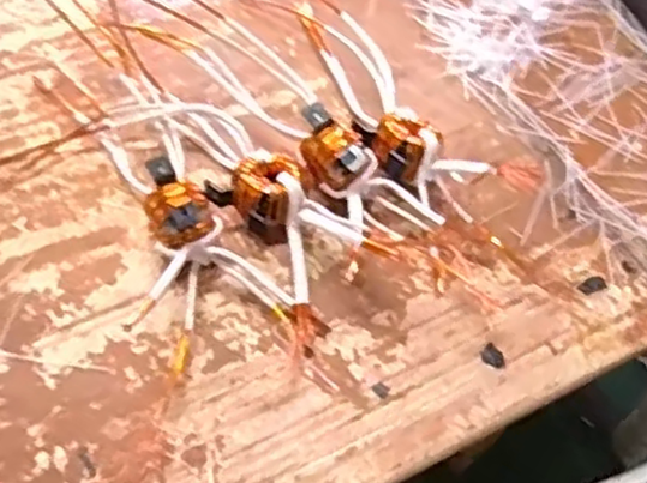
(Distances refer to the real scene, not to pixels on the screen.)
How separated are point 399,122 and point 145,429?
44.2 centimetres

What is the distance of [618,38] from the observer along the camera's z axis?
1163 mm

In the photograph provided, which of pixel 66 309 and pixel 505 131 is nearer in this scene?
pixel 66 309

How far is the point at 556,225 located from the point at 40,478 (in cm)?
61.1

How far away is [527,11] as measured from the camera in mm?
1182

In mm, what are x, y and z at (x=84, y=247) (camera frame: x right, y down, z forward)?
(-262, 6, 972)

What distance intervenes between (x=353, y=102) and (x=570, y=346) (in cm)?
44.9

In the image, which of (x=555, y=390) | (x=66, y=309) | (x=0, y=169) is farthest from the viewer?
(x=0, y=169)

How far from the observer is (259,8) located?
1.233 m

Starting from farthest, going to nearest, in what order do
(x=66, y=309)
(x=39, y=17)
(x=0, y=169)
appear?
1. (x=39, y=17)
2. (x=0, y=169)
3. (x=66, y=309)

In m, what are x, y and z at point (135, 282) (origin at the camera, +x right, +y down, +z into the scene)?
(-0.202, 0.044, 0.948)

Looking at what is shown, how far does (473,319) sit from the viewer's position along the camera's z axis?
2.941ft

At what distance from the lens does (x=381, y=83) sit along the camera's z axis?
3.588ft

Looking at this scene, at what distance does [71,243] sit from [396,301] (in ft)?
1.225

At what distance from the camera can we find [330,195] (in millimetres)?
971

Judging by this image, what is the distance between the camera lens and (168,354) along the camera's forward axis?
0.884m

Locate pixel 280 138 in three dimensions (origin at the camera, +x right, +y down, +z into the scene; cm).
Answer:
(-5.1, -13.2, 105.2)

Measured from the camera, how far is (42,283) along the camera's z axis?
94.7 cm

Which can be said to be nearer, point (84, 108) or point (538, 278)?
point (538, 278)

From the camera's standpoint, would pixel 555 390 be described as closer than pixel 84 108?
Yes

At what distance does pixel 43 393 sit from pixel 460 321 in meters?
0.431

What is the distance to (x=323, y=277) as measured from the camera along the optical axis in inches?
36.79

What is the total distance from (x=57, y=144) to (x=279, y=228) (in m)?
0.304
